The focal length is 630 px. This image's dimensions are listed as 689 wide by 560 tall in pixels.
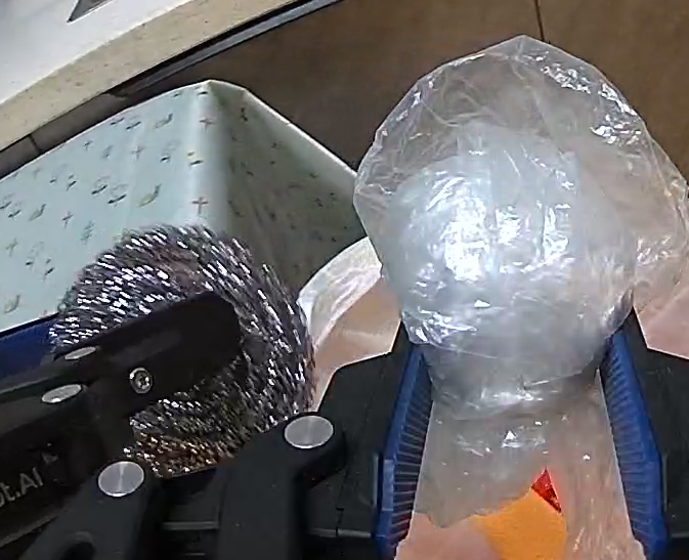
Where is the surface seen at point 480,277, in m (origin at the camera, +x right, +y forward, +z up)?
(0.020, 0.093, 0.000)

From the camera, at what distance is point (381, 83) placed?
1.928 feet

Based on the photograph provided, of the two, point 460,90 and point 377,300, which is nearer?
point 460,90

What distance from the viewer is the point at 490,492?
0.386 feet

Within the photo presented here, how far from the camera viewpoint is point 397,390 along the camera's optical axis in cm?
9.4

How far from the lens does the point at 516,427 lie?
0.108 metres

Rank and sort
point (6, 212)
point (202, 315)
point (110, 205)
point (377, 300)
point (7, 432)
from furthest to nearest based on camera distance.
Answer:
point (6, 212)
point (110, 205)
point (377, 300)
point (202, 315)
point (7, 432)

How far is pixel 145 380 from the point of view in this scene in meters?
0.131

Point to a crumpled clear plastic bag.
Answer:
[527, 215]

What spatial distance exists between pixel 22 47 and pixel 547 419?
2.244 ft

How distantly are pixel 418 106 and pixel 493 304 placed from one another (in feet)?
0.135

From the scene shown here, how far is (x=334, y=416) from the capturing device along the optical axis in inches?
3.68

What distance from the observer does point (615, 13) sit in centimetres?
57.2

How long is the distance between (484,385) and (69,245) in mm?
405

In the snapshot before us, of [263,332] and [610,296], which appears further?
[263,332]

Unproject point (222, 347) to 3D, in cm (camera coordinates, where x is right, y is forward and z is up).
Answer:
(-3.0, 15.5, -1.7)

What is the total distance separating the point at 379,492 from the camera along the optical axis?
7.7 centimetres

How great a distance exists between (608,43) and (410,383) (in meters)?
0.628
